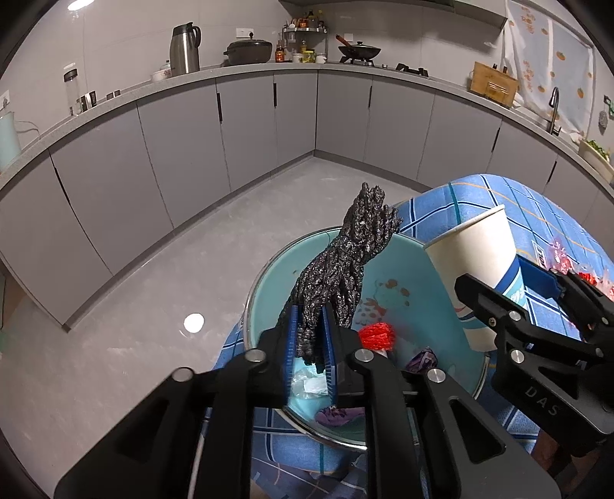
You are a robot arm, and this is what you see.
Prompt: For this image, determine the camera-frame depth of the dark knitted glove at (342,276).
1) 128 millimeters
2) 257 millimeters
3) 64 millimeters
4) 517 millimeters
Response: 1) 128 millimeters

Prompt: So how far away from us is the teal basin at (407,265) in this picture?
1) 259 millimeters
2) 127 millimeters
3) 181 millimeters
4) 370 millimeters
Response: 1) 259 millimeters

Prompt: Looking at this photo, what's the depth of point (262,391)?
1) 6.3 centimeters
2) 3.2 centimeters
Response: 1) 6.3 centimeters

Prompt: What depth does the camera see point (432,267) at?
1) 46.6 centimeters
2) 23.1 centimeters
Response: 2) 23.1 centimeters

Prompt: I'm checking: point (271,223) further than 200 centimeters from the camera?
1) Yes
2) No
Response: 2) No

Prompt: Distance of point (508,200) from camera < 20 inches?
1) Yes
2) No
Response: 1) Yes

